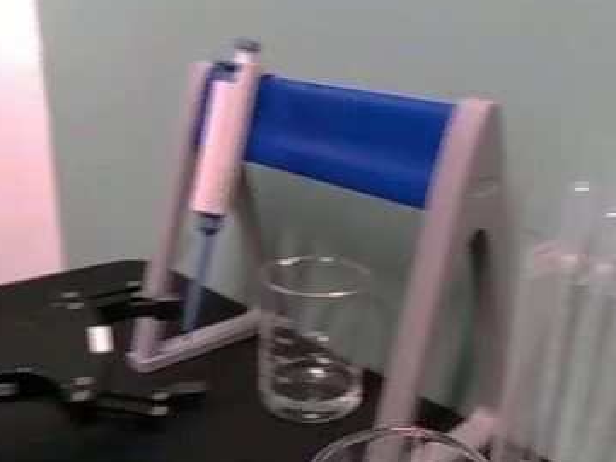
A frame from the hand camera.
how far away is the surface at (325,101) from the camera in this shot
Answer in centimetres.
The surface at (325,101) sits about 48.9 centimetres away.
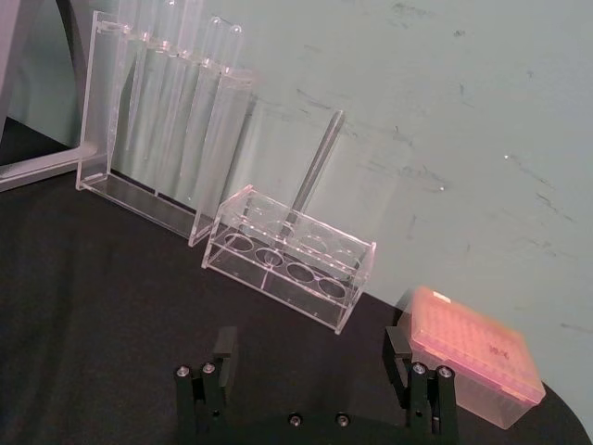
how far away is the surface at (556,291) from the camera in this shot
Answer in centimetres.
The surface at (556,291) sits about 37.1 centimetres away.
